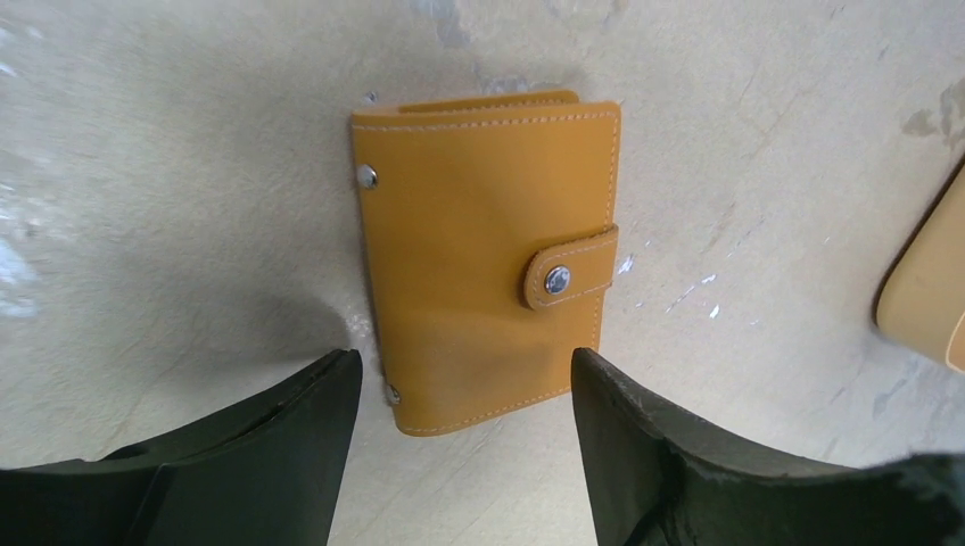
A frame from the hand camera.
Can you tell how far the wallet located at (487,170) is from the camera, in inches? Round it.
5
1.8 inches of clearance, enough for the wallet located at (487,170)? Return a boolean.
false
